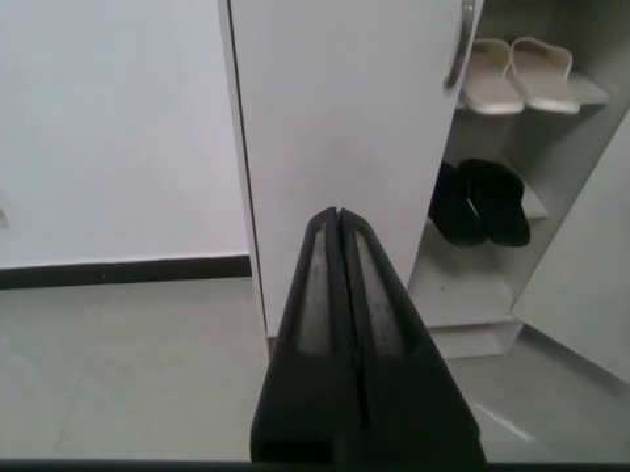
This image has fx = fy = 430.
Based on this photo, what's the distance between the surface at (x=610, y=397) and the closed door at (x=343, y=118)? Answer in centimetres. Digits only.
80.3
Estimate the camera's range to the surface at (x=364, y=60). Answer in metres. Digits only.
0.434
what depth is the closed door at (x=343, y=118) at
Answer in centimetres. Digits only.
47.5
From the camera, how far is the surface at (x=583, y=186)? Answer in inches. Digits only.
23.9
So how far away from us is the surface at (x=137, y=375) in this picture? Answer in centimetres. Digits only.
84.6
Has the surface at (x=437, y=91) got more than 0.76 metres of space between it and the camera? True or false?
False.
